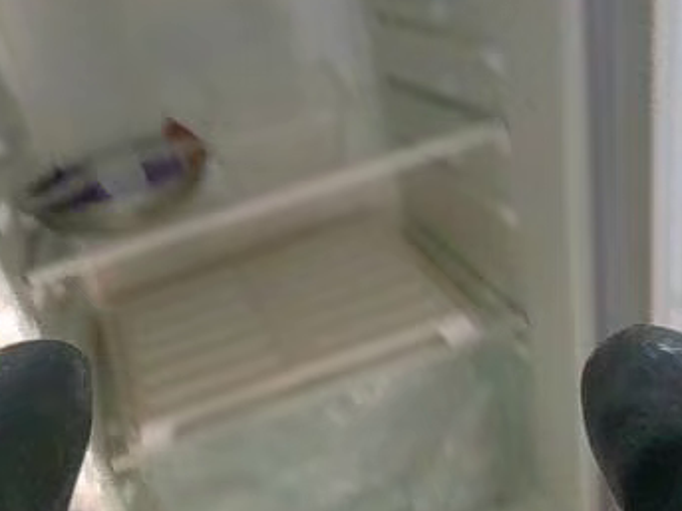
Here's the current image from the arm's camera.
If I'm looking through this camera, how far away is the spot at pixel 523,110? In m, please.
That's 0.618 m.
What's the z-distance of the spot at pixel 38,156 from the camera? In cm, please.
The depth is 76.6 cm.
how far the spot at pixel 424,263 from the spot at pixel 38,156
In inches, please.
I'd say 15.0 in.
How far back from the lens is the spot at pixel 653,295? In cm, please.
50.0 cm from the camera.
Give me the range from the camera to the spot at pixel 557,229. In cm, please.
That's 62.3 cm.
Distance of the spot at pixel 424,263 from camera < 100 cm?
yes
